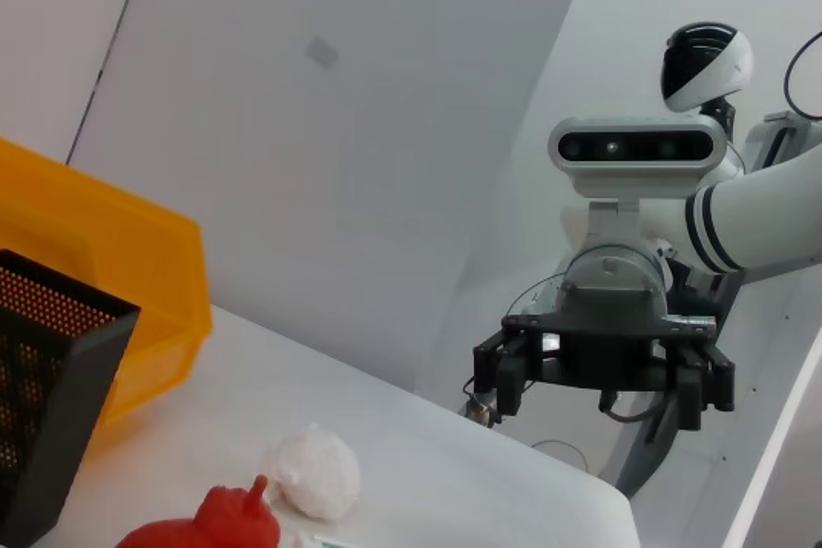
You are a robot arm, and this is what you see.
38 millimetres of clearance, enough for the paper ball at (316,473)? (Y/N)
N.
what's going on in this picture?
a robot with a gripper stands by a white table that has a few containers and small objects on it.
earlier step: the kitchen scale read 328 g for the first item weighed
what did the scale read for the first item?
328 g
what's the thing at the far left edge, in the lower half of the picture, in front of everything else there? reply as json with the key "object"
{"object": "black mesh container"}
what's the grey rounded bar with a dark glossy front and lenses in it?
it's a camera module mounted on the robot's arm.
